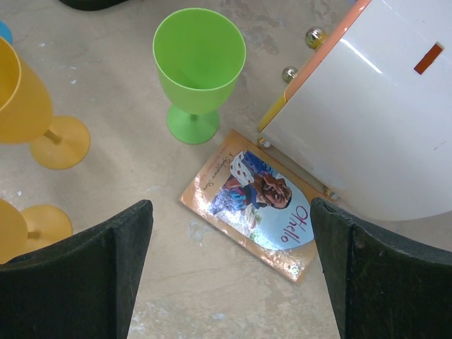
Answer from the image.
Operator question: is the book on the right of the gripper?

yes

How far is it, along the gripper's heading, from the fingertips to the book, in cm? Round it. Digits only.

14

